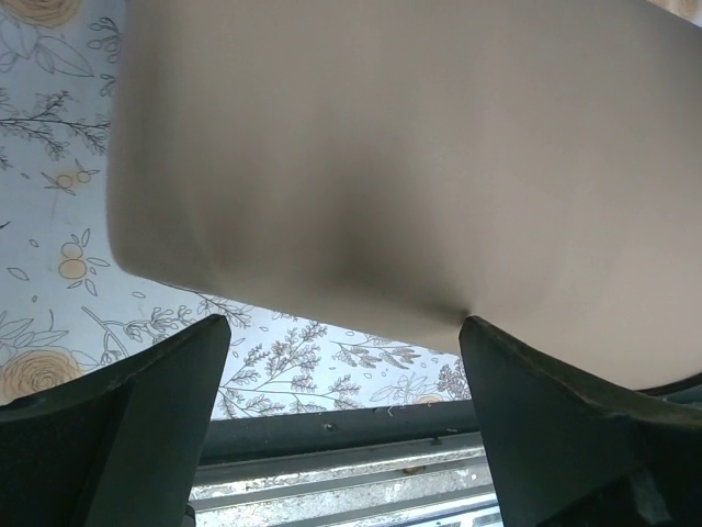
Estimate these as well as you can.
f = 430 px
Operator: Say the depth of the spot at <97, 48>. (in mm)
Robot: 216 mm
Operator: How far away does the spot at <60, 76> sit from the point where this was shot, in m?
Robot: 0.212 m
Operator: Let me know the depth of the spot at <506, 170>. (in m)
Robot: 0.140 m
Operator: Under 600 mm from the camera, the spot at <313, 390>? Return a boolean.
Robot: True
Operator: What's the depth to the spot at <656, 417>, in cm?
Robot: 6.2 cm
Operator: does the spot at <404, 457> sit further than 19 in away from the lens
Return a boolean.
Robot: False
